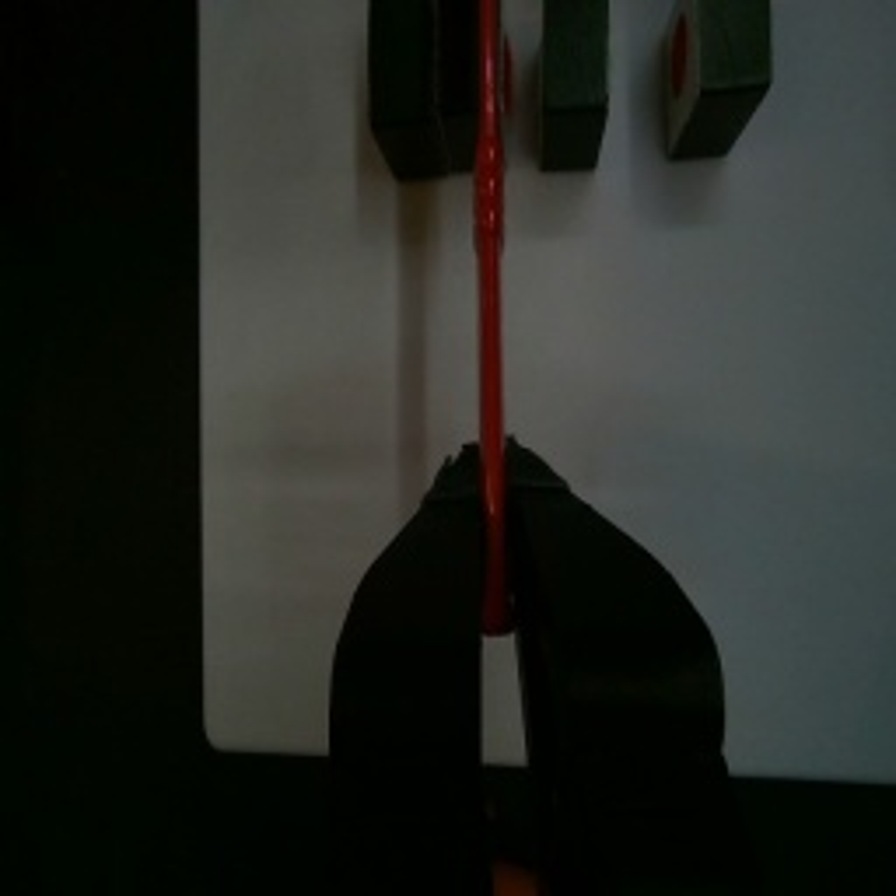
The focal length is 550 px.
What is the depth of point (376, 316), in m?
0.196
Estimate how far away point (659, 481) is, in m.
0.181
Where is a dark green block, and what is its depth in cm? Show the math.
Position in the image: (575, 103)
Edge pixels: (540, 85), (607, 85)
Span in pixels = 607 − 540 = 67 px
Actual span ≈ 1.9 cm
Distance = focal length × actual span ÷ span in pixels = 550 × 1.9 ÷ 67 = 15.6 cm
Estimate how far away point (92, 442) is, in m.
0.210
